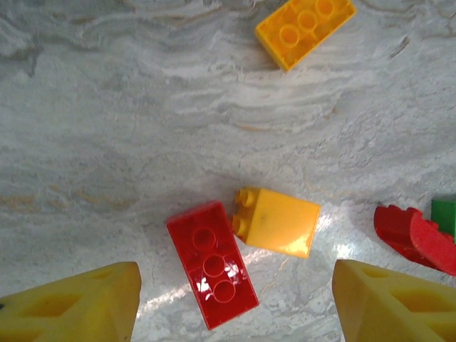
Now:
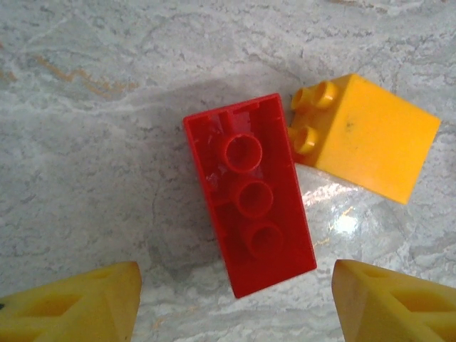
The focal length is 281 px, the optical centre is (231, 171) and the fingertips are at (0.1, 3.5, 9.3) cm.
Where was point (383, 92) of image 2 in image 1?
[281, 196]
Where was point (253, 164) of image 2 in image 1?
[210, 244]
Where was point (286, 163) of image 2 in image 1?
[230, 242]
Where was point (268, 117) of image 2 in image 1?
[216, 216]
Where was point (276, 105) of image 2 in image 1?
[220, 209]
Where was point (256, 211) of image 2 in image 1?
[215, 273]
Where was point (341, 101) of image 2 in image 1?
[256, 204]
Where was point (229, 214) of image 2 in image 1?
[199, 275]
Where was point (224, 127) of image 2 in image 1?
[191, 224]
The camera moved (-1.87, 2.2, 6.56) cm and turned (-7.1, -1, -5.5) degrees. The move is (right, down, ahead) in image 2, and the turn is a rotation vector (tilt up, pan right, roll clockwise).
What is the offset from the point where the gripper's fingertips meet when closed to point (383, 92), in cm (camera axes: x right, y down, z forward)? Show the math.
In image 1: (281, 196)
Lens distortion: small
With the camera's turn undone = (281, 196) rotated by (7.1, 1, 5.5) degrees = (285, 166)
Shift in x = 285 - 383 = -98 px
Pixels from centre = 285 - 231 = 54 px
Depth = (focal length * move right - pixels from centre * move ahead) / shift = (281 * (-1.87) - 54 * 6.56) / (-98) = (-525.47 - 354.24) / (-98) = -879.71 / (-98) = 9.0 cm
Right of the camera = (x - centre x) * depth / focal length = (383 - 231) * 9.0 / 281 = 4.9 cm
Down from the camera = (y - centre y) * depth / focal length = (92 - 171) * 9.0 / 281 = -2.5 cm
Offset = (right, down, depth) - fingertips = (4.9, -2.5, 9.0) - (0.1, 3.5, 9.3) = (4.8, -6.0, -0.3) cm
Between the fingers? no
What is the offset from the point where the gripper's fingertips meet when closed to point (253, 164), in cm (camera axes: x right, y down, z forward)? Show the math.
In image 1: (210, 244)
Lens distortion: small
With the camera's turn undone = (210, 244) rotated by (7.1, 1, 5.5) degrees = (210, 206)
Shift in x = 210 - 253 = -43 px
Pixels from centre = 210 - 231 = -21 px
Depth = (focal length * move right - pixels from centre * move ahead) / shift = (281 * (-1.87) - (-21) * 6.56) / (-43) = (-525.47 - (-137.76)) / (-43) = -387.71 / (-43) = 9.0 cm
Right of the camera = (x - centre x) * depth / focal length = (253 - 231) * 9.0 / 281 = 0.7 cm
Down from the camera = (y - centre y) * depth / focal length = (164 - 171) * 9.0 / 281 = -0.2 cm
Offset = (right, down, depth) - fingertips = (0.7, -0.2, 9.0) - (0.1, 3.5, 9.3) = (0.6, -3.7, -0.3) cm
Between the fingers? no
